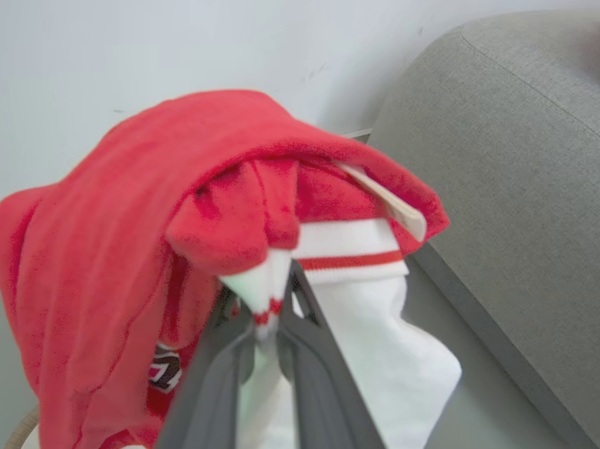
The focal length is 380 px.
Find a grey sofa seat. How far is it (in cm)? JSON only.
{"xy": [571, 217], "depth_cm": 35.9}
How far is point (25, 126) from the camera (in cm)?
43.0
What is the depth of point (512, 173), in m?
0.398
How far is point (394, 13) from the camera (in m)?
0.546
